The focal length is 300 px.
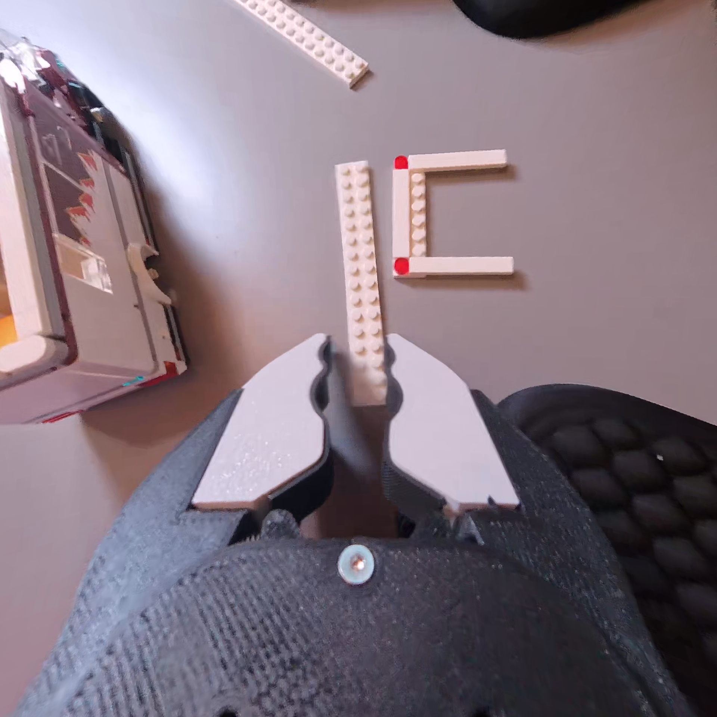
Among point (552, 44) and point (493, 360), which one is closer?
point (493, 360)

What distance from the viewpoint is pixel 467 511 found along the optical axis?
0.062m

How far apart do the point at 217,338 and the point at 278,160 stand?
106mm

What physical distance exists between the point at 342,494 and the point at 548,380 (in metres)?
0.109

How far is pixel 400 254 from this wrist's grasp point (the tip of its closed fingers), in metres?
0.048

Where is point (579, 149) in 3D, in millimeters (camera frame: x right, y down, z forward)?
(114, -108, 156)

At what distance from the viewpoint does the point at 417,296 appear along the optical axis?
0.151 metres

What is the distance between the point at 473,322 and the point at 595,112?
0.431 ft

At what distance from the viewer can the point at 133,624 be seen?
4.3cm

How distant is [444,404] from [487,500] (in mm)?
30

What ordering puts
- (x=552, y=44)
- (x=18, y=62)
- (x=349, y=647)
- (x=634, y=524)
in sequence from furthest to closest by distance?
(x=552, y=44), (x=18, y=62), (x=634, y=524), (x=349, y=647)

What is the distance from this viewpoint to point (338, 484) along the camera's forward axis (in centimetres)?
14.0

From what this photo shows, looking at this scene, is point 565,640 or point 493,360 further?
point 493,360

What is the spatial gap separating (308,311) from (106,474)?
12.8cm

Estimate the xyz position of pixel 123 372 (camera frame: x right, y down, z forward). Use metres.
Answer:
(-0.090, 0.005, 0.115)

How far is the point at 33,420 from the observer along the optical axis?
0.129m

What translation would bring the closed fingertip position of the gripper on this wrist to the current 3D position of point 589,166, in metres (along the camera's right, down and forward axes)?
(0.119, -0.089, 0.010)

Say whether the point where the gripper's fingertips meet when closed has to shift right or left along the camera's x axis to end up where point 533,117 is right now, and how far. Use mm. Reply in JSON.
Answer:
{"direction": "right", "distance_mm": 94}

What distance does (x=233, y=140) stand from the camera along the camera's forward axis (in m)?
0.172

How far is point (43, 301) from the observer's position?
3.64 inches

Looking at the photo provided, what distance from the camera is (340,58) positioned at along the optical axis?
0.173 meters

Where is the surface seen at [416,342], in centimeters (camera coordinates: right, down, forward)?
(2.8, -0.8, 14.8)

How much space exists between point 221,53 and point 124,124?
0.073 metres

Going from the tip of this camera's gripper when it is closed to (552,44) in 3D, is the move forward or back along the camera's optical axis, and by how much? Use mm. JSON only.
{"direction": "forward", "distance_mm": 22}

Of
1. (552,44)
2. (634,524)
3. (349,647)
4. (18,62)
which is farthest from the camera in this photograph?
(552,44)

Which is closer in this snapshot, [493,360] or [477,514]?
[477,514]

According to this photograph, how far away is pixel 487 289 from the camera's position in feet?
0.488
